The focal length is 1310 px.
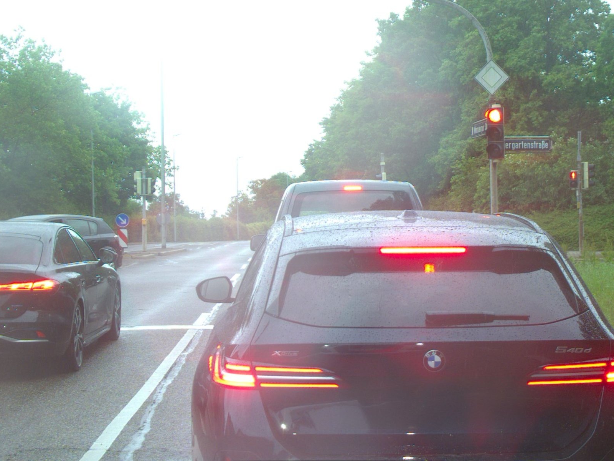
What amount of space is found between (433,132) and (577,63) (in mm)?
9415

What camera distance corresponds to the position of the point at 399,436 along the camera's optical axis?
4804 mm

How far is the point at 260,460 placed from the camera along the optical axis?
15.7 ft

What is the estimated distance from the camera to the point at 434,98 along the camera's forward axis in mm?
65620

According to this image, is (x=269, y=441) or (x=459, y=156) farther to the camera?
(x=459, y=156)

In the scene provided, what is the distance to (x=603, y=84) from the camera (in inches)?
2304

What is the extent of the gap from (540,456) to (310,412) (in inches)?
33.2

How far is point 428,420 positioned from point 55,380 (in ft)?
25.6

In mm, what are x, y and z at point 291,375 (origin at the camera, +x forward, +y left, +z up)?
(4880, 57, -532)

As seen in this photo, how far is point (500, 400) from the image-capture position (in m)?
4.78

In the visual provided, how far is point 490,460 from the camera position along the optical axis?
4.75 meters

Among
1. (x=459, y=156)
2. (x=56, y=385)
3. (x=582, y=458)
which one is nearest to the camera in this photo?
(x=582, y=458)

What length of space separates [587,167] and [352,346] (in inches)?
1841

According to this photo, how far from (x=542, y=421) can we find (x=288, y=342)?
0.97m

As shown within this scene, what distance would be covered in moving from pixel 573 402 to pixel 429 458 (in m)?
0.57

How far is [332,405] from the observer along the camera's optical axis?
487cm

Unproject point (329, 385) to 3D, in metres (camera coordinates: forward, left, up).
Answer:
(4.77, -0.08, -0.56)

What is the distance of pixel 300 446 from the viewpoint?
15.8 ft

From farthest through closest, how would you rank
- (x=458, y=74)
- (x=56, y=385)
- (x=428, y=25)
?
(x=428, y=25), (x=458, y=74), (x=56, y=385)

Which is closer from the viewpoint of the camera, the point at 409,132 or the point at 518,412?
the point at 518,412

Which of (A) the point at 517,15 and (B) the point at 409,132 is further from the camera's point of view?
(B) the point at 409,132

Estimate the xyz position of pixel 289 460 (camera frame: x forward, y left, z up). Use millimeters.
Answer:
(4838, 64, -838)

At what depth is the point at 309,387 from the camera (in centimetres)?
485
